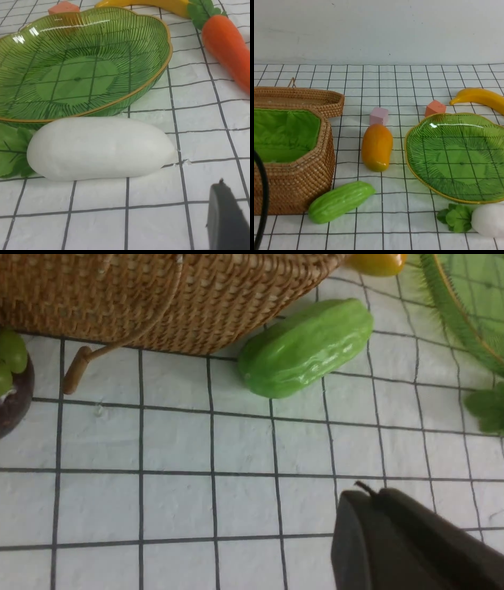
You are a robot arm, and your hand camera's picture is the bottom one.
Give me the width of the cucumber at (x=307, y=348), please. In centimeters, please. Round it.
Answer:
5 cm
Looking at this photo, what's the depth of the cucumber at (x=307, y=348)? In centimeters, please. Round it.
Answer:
32 cm
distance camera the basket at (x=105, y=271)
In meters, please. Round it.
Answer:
0.21 m
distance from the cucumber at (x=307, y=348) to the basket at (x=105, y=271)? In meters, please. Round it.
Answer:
0.16 m
